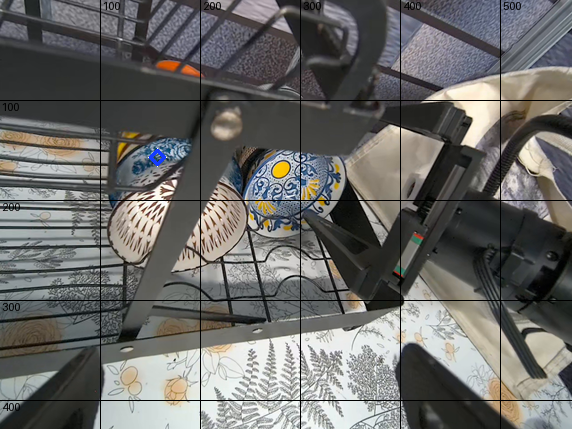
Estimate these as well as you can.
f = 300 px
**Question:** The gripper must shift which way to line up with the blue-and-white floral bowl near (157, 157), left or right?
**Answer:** left

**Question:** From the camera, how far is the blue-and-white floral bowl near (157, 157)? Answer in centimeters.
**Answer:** 22.8

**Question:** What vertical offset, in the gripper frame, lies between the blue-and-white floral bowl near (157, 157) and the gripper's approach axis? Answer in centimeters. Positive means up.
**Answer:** 0.4

